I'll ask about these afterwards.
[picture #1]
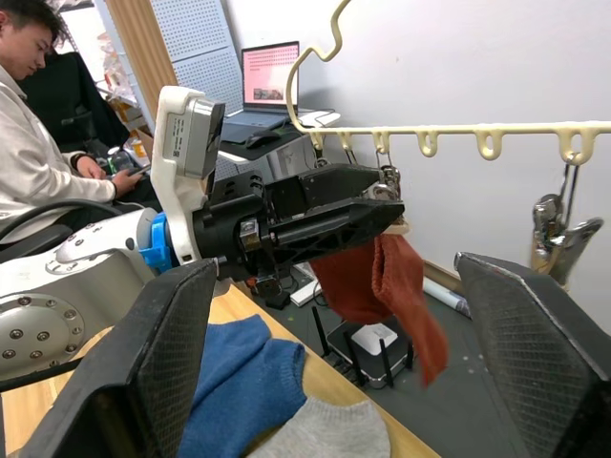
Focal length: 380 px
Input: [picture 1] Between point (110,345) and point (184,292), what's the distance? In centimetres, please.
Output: 1.9 cm.
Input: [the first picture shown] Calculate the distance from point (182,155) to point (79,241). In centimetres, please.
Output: 9.2 cm.
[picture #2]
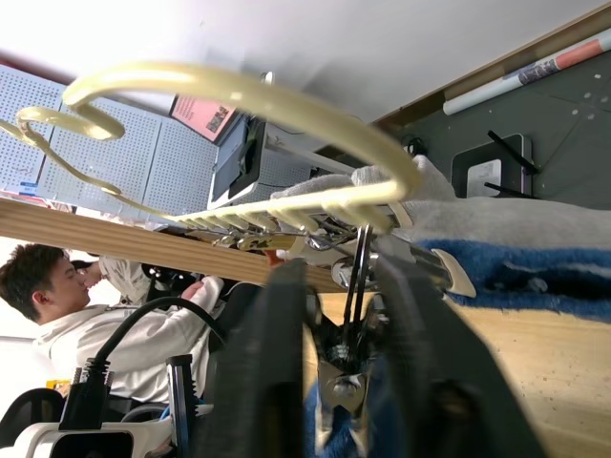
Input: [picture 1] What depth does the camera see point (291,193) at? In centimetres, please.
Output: 23.5 cm.
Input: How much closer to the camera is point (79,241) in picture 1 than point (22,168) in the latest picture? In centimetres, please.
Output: 119.3 cm.
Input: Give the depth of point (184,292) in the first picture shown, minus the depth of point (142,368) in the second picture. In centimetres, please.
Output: -93.7 cm.
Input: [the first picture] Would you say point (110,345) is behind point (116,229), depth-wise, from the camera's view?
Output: No.
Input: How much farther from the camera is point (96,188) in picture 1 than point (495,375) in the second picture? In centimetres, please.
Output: 96.9 cm.
